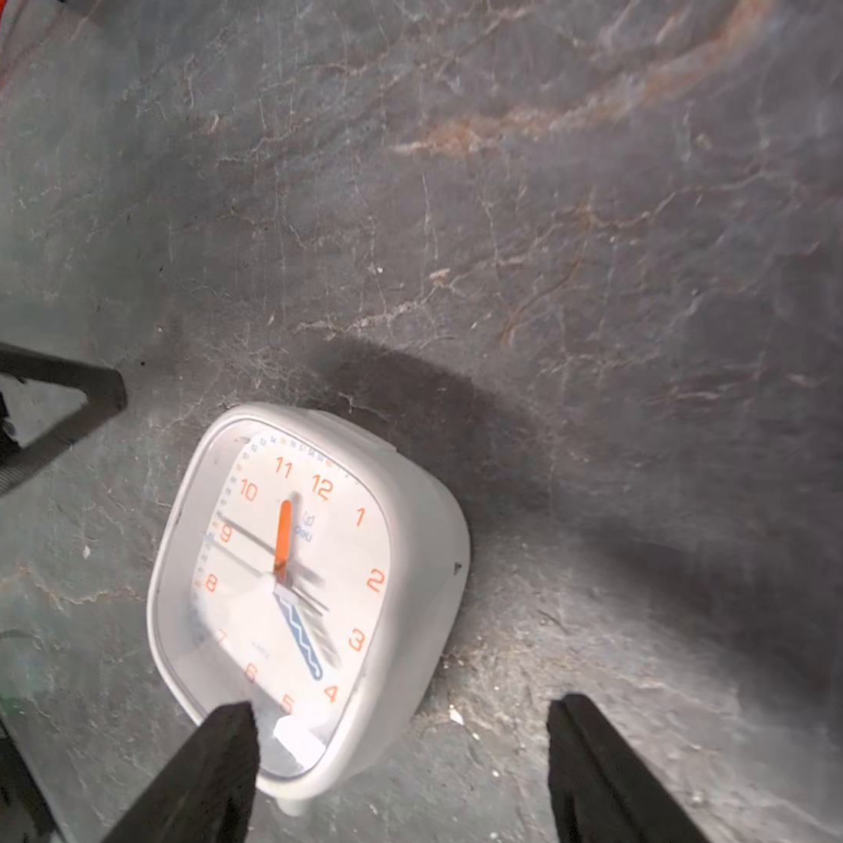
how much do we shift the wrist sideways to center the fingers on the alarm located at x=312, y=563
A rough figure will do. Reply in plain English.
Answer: Looks like 0.03 metres to the left.
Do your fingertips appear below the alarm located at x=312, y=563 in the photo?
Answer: Yes.
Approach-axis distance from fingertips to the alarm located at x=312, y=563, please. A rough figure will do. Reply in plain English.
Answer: Estimated 0.06 metres.
